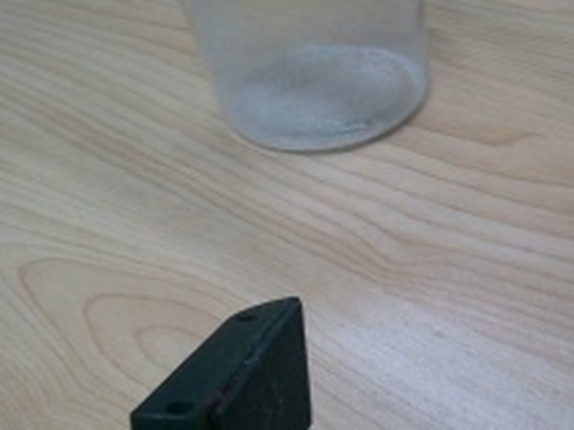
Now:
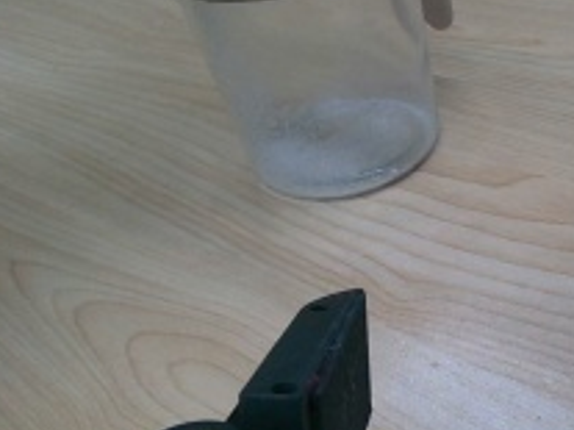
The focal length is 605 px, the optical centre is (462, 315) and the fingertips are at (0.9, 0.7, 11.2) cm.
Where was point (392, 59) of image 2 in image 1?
[379, 5]
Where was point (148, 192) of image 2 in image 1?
[101, 139]
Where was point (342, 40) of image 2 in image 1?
out of view
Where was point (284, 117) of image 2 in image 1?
[258, 62]
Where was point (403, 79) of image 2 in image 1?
[391, 26]
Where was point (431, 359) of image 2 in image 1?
[434, 327]
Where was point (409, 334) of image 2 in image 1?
[408, 300]
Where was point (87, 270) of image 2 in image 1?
[33, 224]
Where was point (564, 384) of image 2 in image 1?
out of view
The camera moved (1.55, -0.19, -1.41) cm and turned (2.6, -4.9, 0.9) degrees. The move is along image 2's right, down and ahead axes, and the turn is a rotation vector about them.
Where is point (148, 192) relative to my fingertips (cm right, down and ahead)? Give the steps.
In image 1: (101, 139)
Lens distortion: small
Without the rotation = (101, 139) rotated by (-2.6, 4.9, -0.9) degrees = (169, 181)
Shift in x = 169 - 148 = 21 px
Pixels from centre = 169 - 462 = -293 px
Depth = (focal length * move right - pixels from centre * move ahead) / shift = (605 * 1.55 - (-293) * (-1.41)) / 21 = (937.75 - 413.13) / 21 = 524.62 / 21 = 25.0 cm
Right of the camera = (x - centre x) * depth / focal length = (148 - 462) * 25.0 / 605 = -13.0 cm
Down from the camera = (y - centre y) * depth / focal length = (192 - 315) * 25.0 / 605 = -5.1 cm
Offset = (right, down, depth) - fingertips = (-13.0, -5.1, 25.0) - (0.9, 0.7, 11.2) = (-13.9, -5.8, 13.8) cm
Would the fingertips close on that exact spot? no
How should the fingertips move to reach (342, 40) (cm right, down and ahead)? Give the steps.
In image 1: out of view, so can't triangulate
Depth by eye ≈ 18.6 cm
Right of the camera = (x - centre x) * depth / focal length = (342 - 462) * 18.6 / 605 = -3.7 cm
Down from the camera = (y - centre y) * depth / focal length = (40 - 315) * 18.6 / 605 = -8.5 cm
Offset = (right, down, depth) - fingertips = (-3.7, -8.5, 18.6) - (0.9, 0.7, 11.2) = (-4.6, -9.2, 7.4) cm
Would the fingertips close on that exact spot? no
